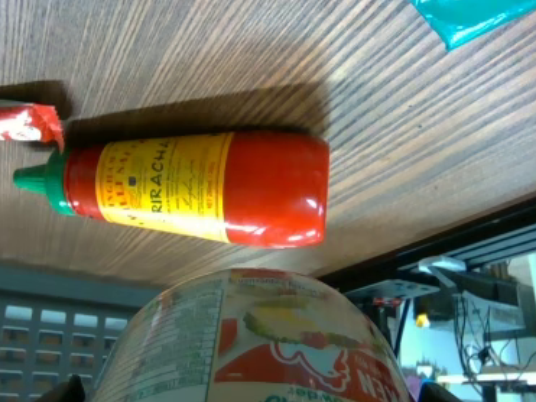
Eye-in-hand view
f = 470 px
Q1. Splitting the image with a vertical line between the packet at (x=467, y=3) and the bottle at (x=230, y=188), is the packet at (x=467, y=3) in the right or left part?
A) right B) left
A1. A) right

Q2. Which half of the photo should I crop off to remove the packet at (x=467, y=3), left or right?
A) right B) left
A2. A) right

